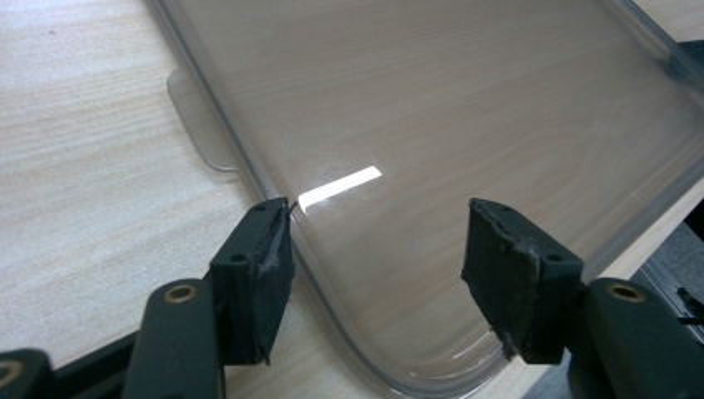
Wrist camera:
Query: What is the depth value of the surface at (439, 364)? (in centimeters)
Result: about 10.6 centimeters
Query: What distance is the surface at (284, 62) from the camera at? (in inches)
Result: about 5.8 inches
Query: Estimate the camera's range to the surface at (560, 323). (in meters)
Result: about 0.065 meters
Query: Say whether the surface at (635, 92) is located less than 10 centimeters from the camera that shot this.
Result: no
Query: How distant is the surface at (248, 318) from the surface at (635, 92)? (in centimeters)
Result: about 27.9 centimeters
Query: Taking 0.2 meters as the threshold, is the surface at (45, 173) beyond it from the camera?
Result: no
